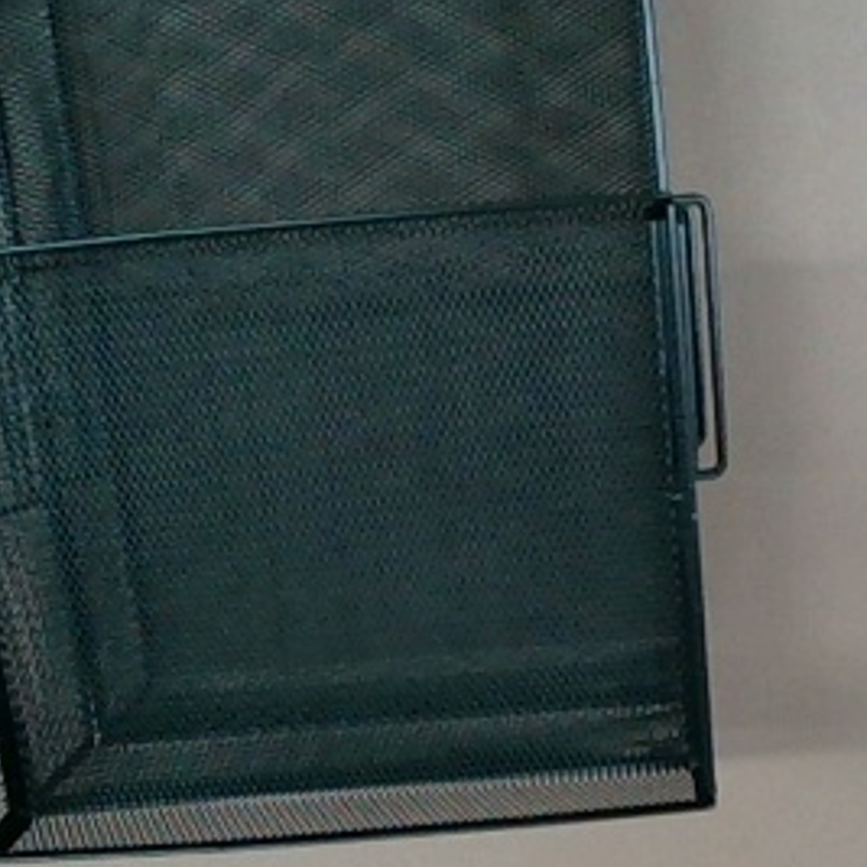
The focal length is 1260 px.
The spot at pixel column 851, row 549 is 0 in above the table.
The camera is 21 in above the table.
